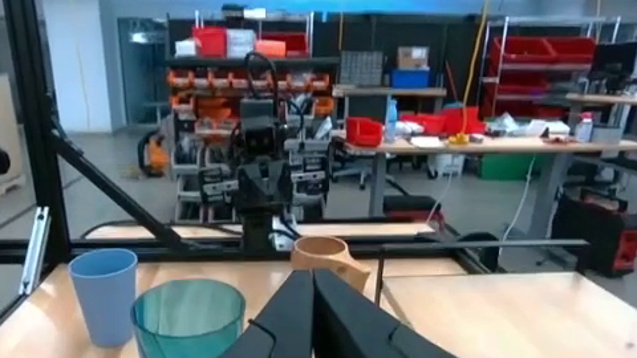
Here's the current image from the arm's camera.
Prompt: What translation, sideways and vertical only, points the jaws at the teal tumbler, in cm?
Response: I'd say 8 cm to the left and 16 cm down.

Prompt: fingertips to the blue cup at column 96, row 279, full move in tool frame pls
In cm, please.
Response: In the tool frame, the offset from the fingertips to the blue cup at column 96, row 279 is 21 cm to the left, 19 cm down and 34 cm forward.

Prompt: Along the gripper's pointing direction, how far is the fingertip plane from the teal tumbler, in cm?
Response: Something like 23 cm.

